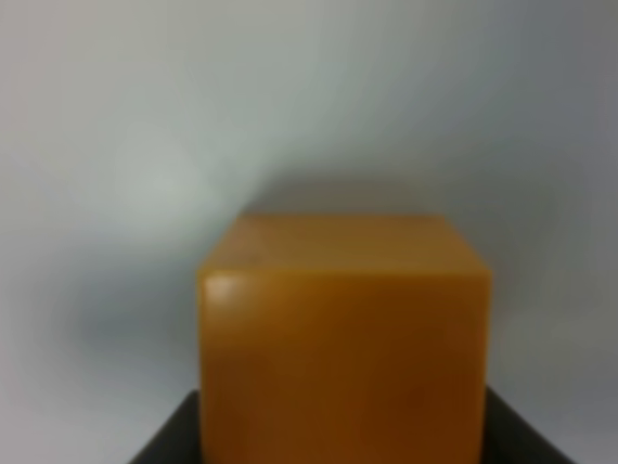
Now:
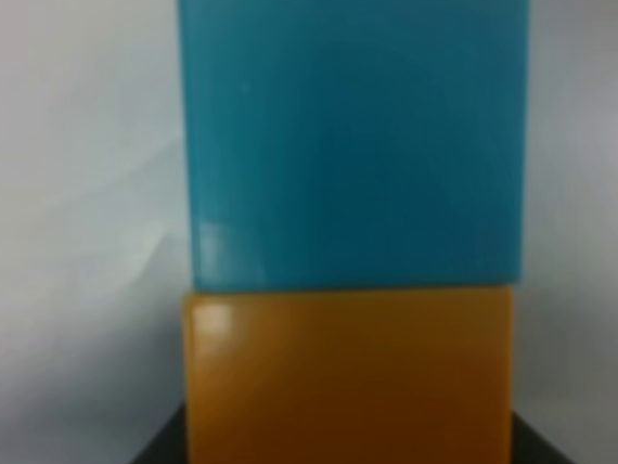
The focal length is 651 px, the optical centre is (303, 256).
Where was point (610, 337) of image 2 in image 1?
out of view
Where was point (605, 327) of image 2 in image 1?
out of view
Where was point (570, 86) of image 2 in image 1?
out of view
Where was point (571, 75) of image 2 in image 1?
out of view
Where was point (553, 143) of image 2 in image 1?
out of view
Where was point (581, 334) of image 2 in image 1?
out of view
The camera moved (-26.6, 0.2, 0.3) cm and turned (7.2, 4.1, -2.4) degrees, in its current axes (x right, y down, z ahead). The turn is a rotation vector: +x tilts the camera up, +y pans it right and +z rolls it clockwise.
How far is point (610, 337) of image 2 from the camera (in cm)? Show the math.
Same point in image 1: out of view, so can't triangulate
Estimated depth ≈ 13.4 cm
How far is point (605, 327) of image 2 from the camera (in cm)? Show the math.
Same point in image 1: out of view, so can't triangulate
Estimated depth ≈ 13.4 cm
